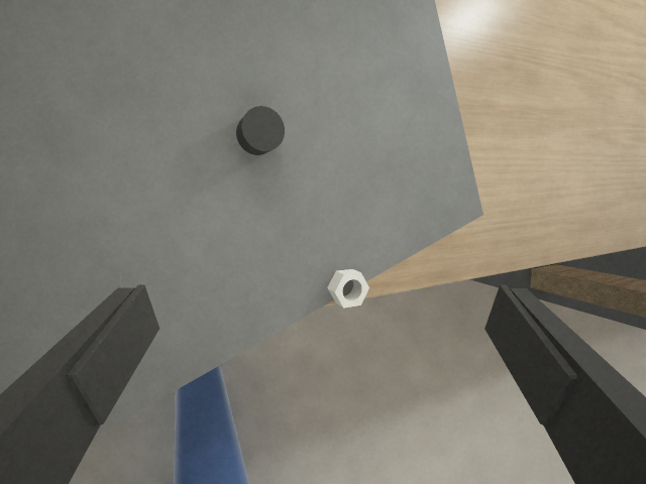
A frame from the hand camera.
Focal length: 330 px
The cap near [260, 130] closer than 40 cm to the lens? -> yes
Given the nut near [355, 291] and the spot at [187, 326], return the one farther from the camera. -> the nut near [355, 291]
dist the cap near [260, 130] to the nut near [355, 291]? -> approximately 17.1 cm
